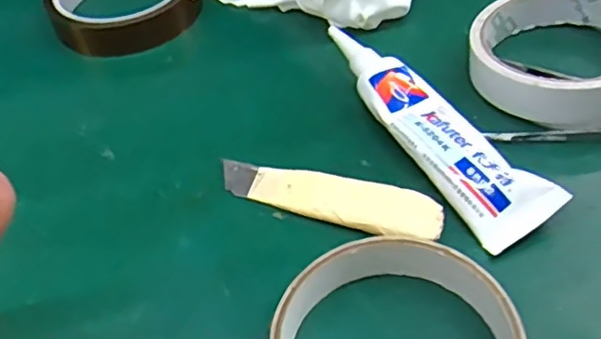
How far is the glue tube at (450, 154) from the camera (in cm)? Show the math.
Opposite edges: (327, 32), (557, 211)
Real span ≈ 13.3 cm
Span in the image = √((557 - 327)² + (211 - 32)²) = 291 px
Focal length ≈ 630 px
Distance from the camera = focal length · real span / span in the image = 630 · 13.3 / 291 = 28.8 cm
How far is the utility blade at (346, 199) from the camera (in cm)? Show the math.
Opposite edges: (224, 180), (444, 220)
Real span ≈ 9.6 cm
Span in the image = √((444 - 224)² + (220 - 180)²) = 224 px
Distance from the camera = focal length · real span / span in the image = 630 · 9.6 / 224 = 27.0 cm
